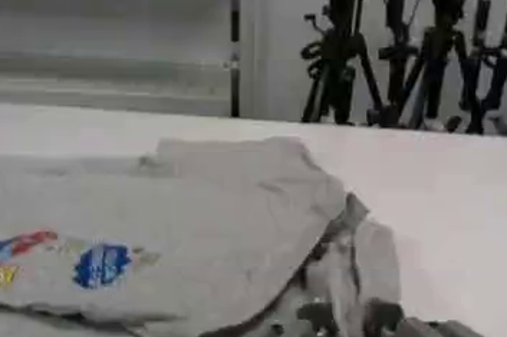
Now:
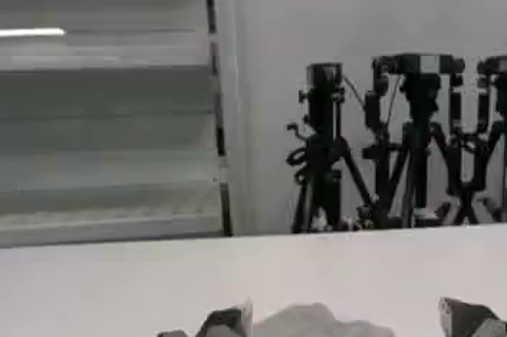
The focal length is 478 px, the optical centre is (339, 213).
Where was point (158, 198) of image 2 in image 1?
[168, 77]
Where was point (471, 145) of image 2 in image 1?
[492, 60]
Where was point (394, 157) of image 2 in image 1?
[411, 62]
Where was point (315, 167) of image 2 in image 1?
[329, 62]
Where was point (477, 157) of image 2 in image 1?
[496, 73]
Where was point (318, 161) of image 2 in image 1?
[333, 56]
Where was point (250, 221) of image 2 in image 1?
[258, 109]
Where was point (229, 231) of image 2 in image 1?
[236, 114]
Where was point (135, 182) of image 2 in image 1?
[145, 59]
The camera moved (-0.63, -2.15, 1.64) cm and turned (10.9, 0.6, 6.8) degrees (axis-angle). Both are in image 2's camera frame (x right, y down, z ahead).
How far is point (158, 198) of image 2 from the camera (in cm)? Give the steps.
Match in image 1: (168, 77)
Lens distortion: small
Without the rotation = (168, 77) rotated by (-10.9, -0.6, -6.8) degrees = (158, 191)
Parallax in y = 191 - 198 = -7 px, too small to triangulate
Depth by eye: about 124.1 cm
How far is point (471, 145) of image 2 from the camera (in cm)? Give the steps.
Match in image 1: (492, 60)
Lens distortion: small
Without the rotation = (492, 60) rotated by (-10.9, -0.6, -6.8) degrees = (467, 140)
Parallax in y = 140 - 145 = -5 px, too small to triangulate
Depth by eye: about 143.7 cm
